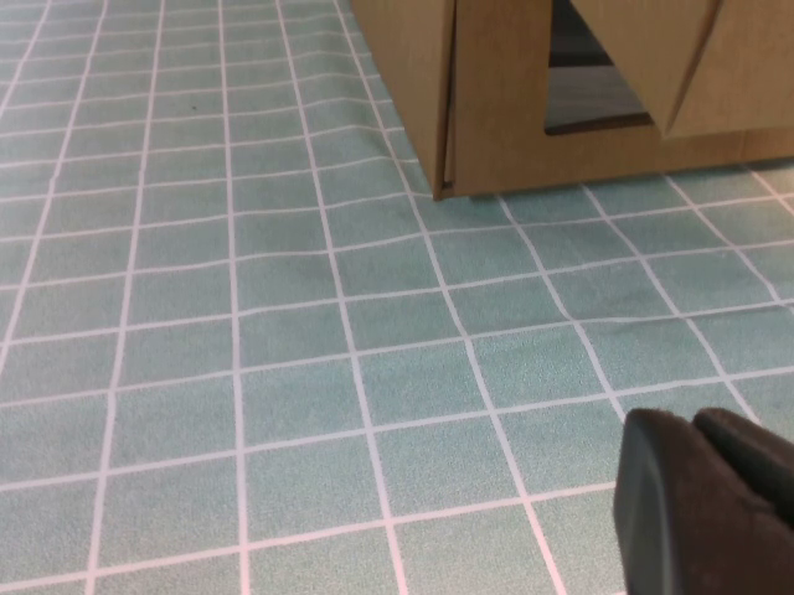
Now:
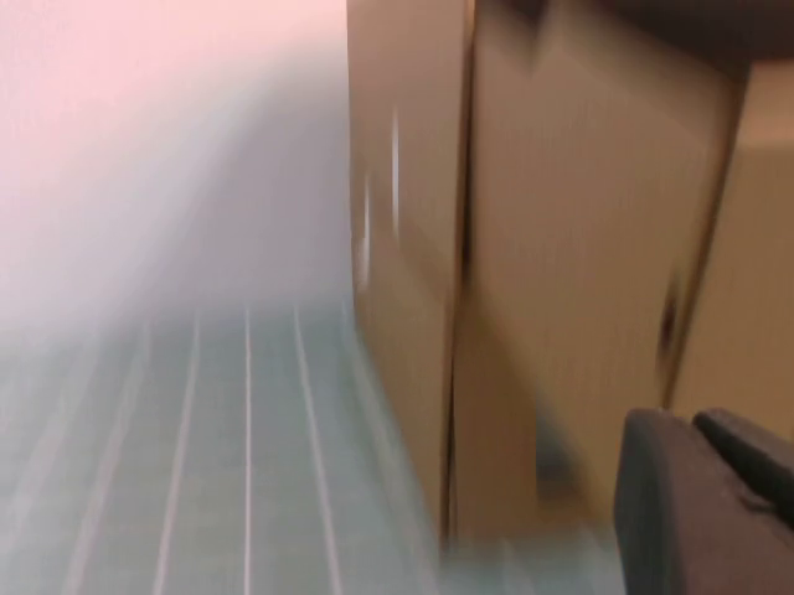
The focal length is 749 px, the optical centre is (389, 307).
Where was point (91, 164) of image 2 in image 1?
out of view
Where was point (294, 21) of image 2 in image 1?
out of view
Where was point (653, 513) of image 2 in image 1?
on the gripper
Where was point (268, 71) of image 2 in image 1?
out of view
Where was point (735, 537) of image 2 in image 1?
on the gripper
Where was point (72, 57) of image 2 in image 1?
out of view
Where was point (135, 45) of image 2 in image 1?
out of view
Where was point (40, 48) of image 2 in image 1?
out of view
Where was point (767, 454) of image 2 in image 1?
on the gripper
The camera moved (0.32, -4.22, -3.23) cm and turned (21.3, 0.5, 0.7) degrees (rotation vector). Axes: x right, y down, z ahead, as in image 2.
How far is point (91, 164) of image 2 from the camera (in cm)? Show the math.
Match in image 1: out of view, so can't triangulate
Depth ≈ 66.5 cm
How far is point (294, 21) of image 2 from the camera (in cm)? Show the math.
Match in image 1: out of view, so can't triangulate
Depth ≈ 64.6 cm
